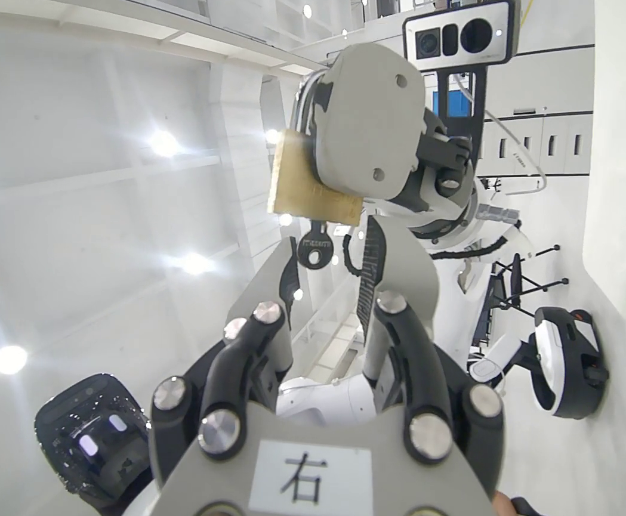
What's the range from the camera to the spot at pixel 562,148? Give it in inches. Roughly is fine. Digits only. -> 69
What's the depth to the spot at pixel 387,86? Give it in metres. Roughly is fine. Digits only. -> 0.11
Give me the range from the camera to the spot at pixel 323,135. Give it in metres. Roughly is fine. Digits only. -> 0.11
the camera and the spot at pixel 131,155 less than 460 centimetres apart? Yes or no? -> yes
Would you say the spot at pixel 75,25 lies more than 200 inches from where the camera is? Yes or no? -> no
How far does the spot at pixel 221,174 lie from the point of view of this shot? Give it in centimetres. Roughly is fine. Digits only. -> 386
